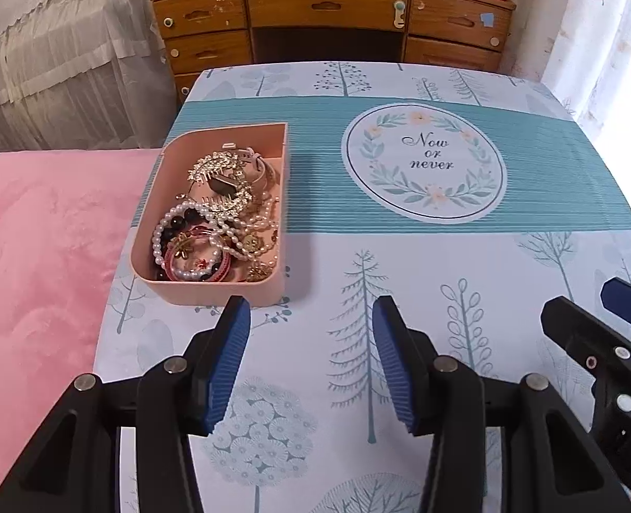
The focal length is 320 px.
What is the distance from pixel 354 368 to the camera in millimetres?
236

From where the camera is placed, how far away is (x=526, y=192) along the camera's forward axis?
0.32 m

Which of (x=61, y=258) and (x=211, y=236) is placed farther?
(x=61, y=258)

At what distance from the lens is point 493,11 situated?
2.124 ft

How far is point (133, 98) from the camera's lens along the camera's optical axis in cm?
95.1

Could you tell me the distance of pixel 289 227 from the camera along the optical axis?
30.3 centimetres

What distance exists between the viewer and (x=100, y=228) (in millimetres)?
464

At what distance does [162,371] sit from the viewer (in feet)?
0.25

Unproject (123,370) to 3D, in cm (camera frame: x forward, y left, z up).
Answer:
(23.2, 16.5, -10.5)

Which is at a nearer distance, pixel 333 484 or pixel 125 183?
pixel 333 484

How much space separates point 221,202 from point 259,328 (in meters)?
0.14

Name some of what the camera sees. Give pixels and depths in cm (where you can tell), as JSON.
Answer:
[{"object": "pink blanket", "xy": [8, 279]}, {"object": "pink tray", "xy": [153, 221], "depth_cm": 27.5}, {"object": "tree-print cloth", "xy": [424, 305], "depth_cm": 25.9}, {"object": "wooden desk", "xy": [331, 18], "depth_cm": 77.7}]

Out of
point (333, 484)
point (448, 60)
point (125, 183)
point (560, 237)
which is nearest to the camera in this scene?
point (333, 484)

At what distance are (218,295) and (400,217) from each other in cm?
18.4

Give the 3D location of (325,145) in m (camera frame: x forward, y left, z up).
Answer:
(0.358, -0.012, 0.129)

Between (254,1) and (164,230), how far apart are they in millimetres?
875

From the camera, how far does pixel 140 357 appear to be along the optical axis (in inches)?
9.41

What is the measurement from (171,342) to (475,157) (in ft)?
1.26
